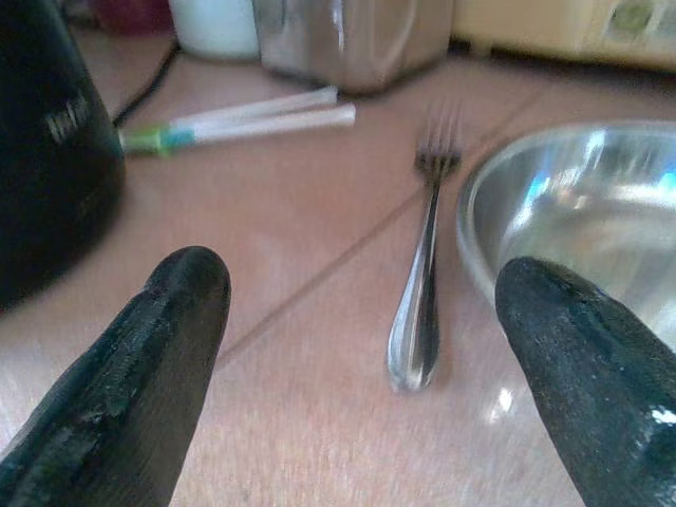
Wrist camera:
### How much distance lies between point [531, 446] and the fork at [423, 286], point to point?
Around 6.5 centimeters

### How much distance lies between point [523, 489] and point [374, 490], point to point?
Around 3.9 centimeters

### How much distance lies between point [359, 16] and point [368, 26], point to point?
Around 0.8 centimeters

